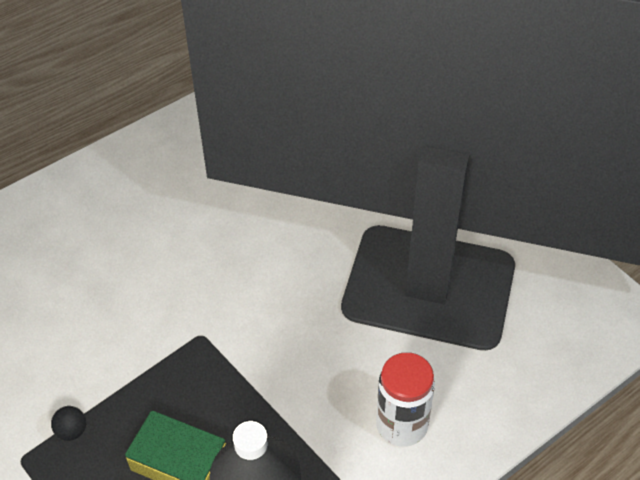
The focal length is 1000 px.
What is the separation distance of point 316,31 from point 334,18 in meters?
0.03

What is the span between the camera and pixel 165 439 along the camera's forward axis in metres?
1.21

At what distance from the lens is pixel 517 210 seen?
4.000ft

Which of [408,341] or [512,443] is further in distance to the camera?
[408,341]

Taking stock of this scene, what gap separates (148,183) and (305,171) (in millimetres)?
346

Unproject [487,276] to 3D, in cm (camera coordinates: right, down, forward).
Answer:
(23.2, 5.1, 139.1)

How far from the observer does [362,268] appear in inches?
55.19

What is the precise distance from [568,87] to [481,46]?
0.335ft

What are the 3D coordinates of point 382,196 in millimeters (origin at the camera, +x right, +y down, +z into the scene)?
(79, -55, 1266)

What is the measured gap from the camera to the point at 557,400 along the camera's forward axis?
1281mm

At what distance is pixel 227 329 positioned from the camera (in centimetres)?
135.3

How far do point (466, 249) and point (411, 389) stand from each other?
0.33 m

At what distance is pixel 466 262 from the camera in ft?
4.62

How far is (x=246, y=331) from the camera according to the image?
1.35 meters

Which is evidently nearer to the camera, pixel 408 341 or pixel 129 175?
pixel 408 341

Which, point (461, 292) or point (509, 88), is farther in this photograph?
point (461, 292)

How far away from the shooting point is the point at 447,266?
129.7 centimetres
